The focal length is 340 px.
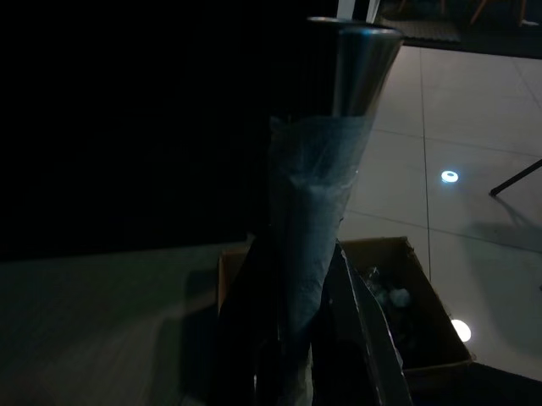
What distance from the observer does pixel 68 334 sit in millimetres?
813

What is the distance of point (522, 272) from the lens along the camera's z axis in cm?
93.6

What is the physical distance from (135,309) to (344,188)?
2.953 feet

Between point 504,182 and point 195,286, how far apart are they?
3.435 ft

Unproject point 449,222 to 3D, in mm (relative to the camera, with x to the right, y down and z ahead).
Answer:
(568, 58, 1069)

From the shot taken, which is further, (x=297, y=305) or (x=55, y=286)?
(x=55, y=286)

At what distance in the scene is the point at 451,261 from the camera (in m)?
0.961

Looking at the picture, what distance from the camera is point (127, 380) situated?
2.445 ft

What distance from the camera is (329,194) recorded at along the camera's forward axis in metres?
0.061

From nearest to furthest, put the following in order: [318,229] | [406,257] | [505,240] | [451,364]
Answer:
[318,229]
[451,364]
[406,257]
[505,240]

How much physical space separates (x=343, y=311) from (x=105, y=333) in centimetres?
89.9

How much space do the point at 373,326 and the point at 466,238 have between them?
1.115 metres

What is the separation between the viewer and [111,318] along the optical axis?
32.88 inches

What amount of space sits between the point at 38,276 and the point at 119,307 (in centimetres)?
25.1

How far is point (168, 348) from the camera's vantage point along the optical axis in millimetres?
793

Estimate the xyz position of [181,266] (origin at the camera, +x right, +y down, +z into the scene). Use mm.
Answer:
(-239, 170, 930)

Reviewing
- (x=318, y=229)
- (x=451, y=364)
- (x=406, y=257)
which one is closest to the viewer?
(x=318, y=229)

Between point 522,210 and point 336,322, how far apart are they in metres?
1.327

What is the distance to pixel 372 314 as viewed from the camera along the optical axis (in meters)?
0.070

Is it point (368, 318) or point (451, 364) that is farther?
point (451, 364)

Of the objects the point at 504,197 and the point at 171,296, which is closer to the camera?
the point at 171,296

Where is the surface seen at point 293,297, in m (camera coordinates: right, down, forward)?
(0.005, 0.019, 0.069)

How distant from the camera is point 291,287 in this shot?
2.69 inches
